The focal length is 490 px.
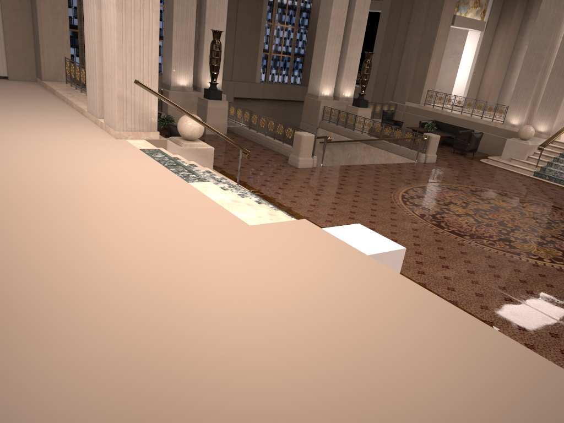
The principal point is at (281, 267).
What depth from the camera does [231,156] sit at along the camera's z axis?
39.9 feet

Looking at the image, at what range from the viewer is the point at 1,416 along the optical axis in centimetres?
241

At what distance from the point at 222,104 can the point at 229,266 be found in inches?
434

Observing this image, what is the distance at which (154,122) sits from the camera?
27.3 ft

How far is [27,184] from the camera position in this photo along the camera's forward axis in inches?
216

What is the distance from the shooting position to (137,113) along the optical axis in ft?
26.5

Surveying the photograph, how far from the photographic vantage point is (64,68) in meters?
12.3

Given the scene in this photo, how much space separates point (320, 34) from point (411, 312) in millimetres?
15980

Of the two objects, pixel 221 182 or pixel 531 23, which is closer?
pixel 221 182

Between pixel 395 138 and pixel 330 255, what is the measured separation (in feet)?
37.0

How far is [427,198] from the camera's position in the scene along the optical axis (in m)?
11.1

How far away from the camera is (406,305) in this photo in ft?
13.3

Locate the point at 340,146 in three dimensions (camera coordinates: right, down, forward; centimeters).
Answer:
(209, -429, 1731)

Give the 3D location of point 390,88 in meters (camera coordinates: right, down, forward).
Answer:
(4.77, -7.83, 21.26)

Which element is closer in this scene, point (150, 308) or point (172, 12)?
point (150, 308)

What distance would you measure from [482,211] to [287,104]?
56.3ft

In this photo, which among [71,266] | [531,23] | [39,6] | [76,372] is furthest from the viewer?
[531,23]

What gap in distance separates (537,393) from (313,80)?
16.8 metres

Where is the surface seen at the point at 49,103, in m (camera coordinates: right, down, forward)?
(-4.87, -3.44, 10.19)

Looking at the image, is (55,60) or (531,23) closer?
(55,60)

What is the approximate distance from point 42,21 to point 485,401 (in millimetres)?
12917

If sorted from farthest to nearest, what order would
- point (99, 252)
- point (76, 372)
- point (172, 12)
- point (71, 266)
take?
point (172, 12) → point (99, 252) → point (71, 266) → point (76, 372)

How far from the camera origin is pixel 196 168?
808cm
